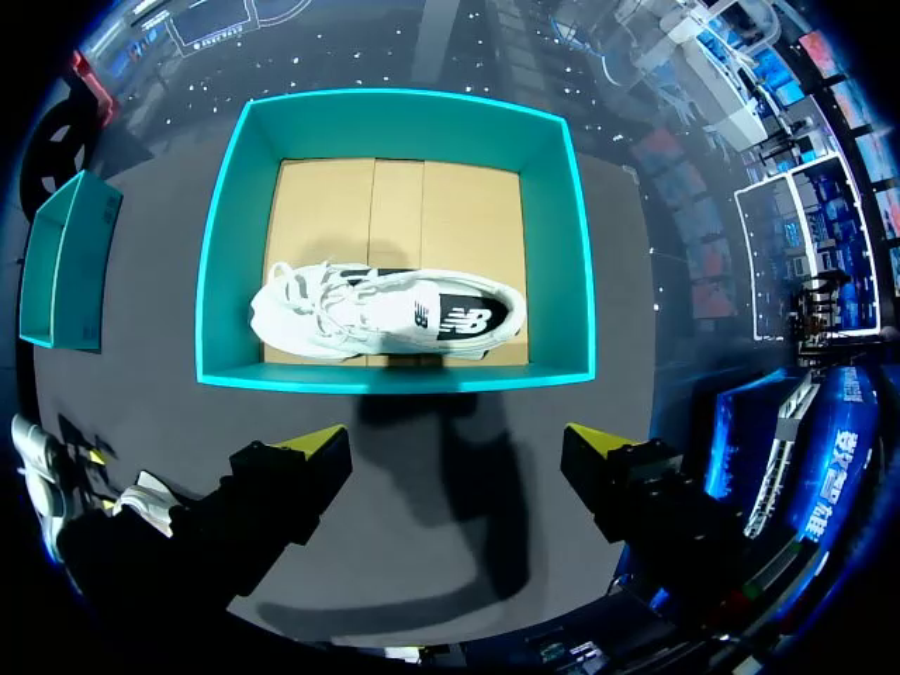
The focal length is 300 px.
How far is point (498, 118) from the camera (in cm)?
28.3
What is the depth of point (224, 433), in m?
0.30
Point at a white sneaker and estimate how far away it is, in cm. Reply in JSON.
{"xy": [387, 311], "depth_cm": 26.8}
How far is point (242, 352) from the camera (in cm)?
27.2
